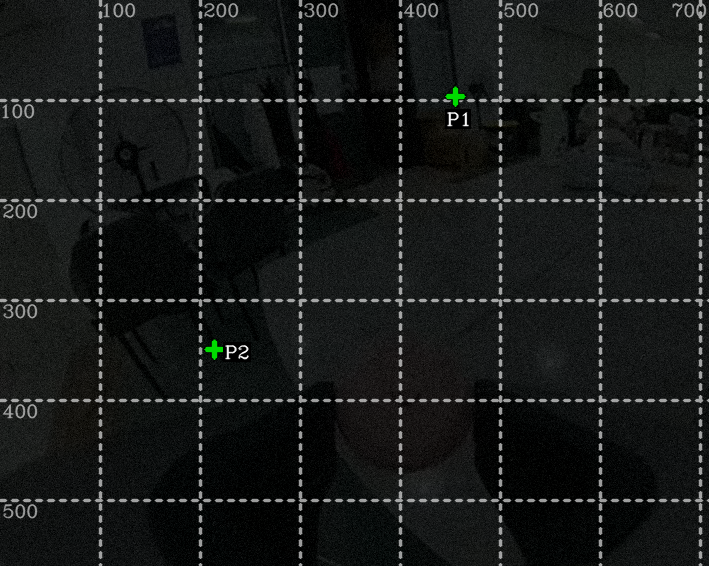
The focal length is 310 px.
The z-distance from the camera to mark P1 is 13 feet.
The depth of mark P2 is 5 feet.
